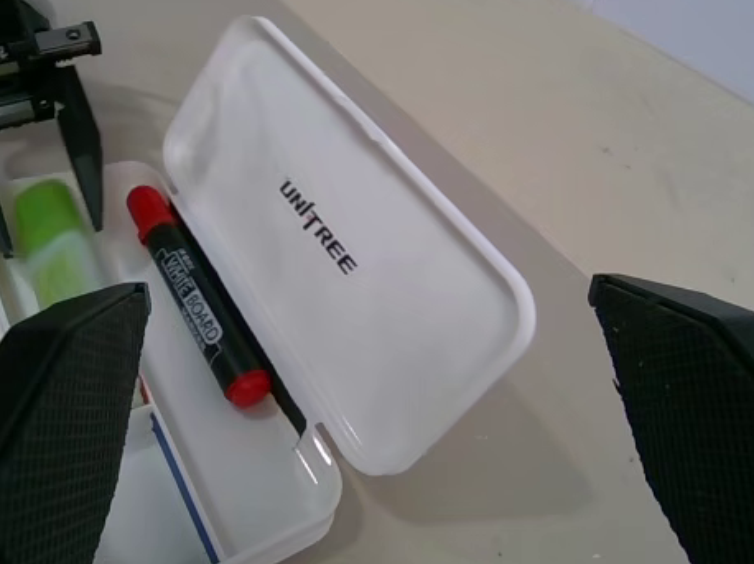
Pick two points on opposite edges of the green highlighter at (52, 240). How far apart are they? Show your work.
Actual span ≈ 2.8 cm
Edge pixels: (21, 252), (86, 229)
Span in the image = √((86 - 21)² + (252 - 229)²) = 69 px
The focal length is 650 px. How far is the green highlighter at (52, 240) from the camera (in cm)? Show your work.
Depth = focal length × actual span / span in the image = 650 × 2.8 / 69 = 26.4 cm
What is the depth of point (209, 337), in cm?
24.9
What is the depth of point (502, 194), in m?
0.388
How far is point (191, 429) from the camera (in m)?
0.234
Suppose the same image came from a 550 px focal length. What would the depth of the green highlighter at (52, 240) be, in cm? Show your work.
Depth = focal length × actual span / span in the image = 550 × 2.8 / 69 = 22.3 cm
